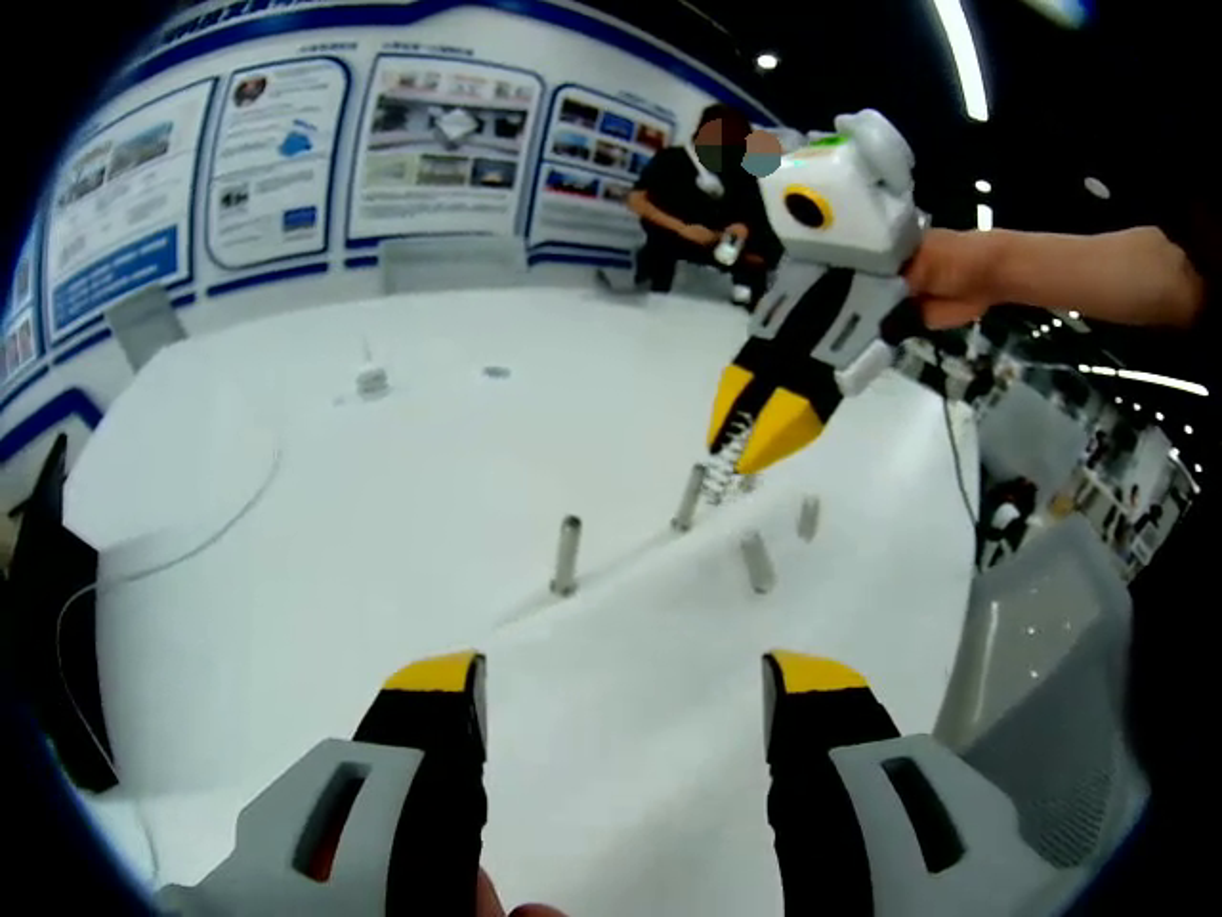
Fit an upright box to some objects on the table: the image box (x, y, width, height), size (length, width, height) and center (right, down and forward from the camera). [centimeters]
metal cylinder: [550, 516, 32, 80], [1.5, 1.0, 5.8], [-2.6, 6.0, 23.1] cm

